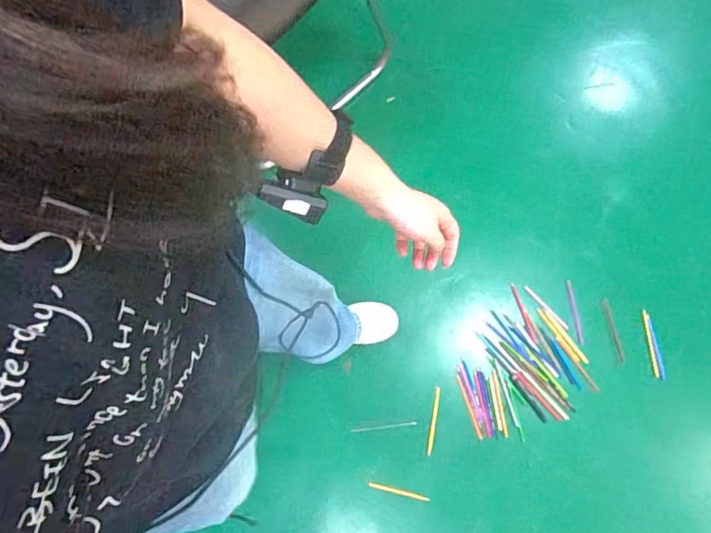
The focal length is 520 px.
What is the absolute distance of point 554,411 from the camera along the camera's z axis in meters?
1.350

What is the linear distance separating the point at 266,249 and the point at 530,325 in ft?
3.198

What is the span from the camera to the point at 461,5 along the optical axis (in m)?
1.590

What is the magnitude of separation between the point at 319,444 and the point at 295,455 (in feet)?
0.257

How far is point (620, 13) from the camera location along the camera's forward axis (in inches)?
65.95

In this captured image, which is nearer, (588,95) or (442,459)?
(442,459)

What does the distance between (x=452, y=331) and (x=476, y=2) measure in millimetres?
1024

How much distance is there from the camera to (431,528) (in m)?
1.323

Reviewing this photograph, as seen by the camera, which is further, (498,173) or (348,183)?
(498,173)

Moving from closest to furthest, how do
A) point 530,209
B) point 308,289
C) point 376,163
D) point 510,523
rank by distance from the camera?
point 376,163 < point 308,289 < point 510,523 < point 530,209

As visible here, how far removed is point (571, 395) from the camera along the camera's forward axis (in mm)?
1354

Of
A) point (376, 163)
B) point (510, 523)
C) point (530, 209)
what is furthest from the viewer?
point (530, 209)

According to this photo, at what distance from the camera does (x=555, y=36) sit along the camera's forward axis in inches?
65.69

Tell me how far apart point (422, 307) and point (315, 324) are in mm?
459

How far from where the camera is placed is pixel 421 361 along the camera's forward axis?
4.658 ft

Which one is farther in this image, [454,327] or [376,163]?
[454,327]

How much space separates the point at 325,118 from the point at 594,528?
141.1 centimetres

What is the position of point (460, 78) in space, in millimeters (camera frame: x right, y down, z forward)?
(328, -589, 1607)

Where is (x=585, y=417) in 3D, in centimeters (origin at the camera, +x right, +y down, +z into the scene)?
(61.0, 40.0, 134.8)

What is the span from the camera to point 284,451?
1226mm

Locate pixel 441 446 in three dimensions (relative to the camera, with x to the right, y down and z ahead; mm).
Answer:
(231, 482, 1374)

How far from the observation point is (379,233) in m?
1.433

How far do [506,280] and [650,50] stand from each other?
2.950ft
